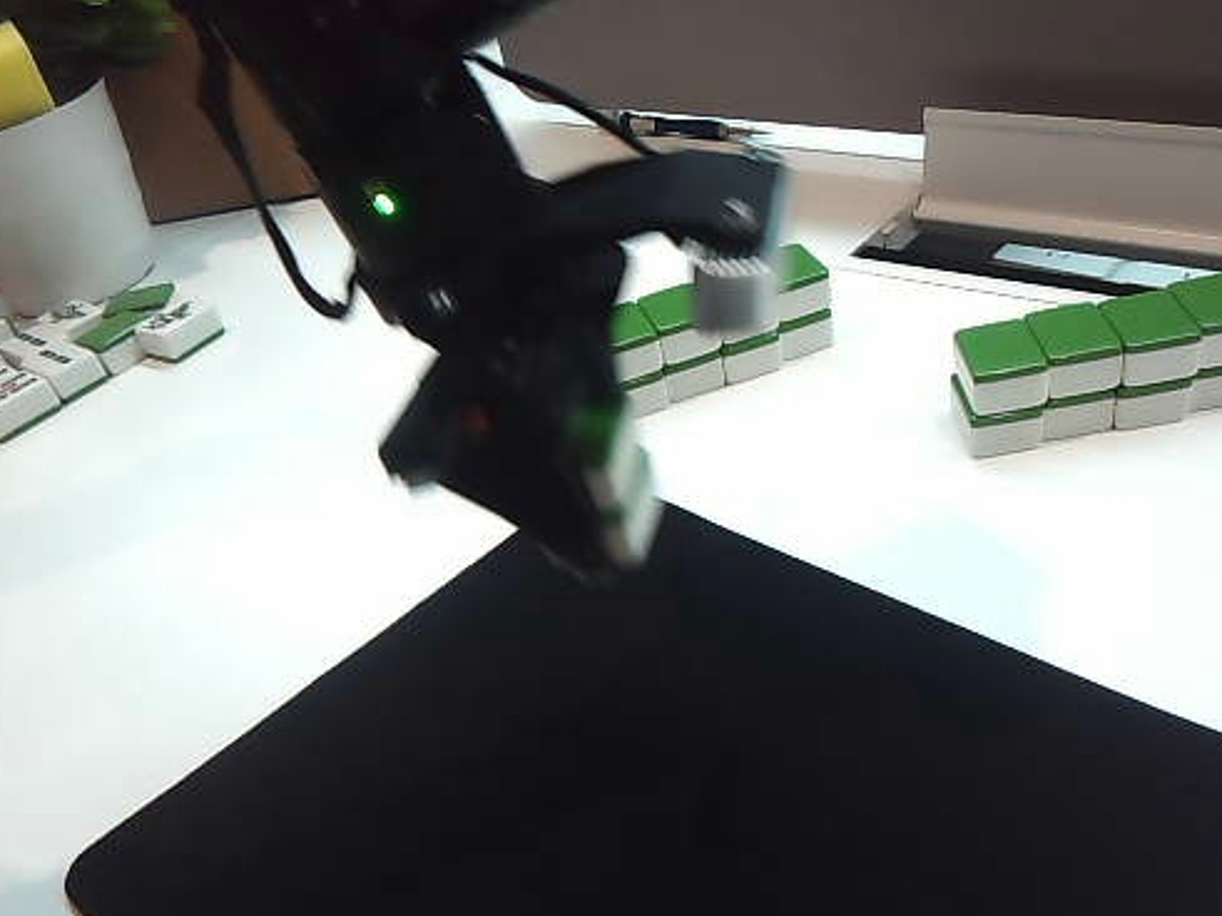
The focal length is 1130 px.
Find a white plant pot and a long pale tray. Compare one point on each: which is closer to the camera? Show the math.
White plant pot: pixel (41, 187), depth ≈ 76.0 cm
Long pale tray: pixel (1203, 187), depth ≈ 63.7 cm
Comparison: 63.7 < 76.0
Closer: long pale tray
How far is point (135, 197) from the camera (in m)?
0.848
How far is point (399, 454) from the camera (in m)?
0.321
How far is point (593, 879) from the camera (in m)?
0.377
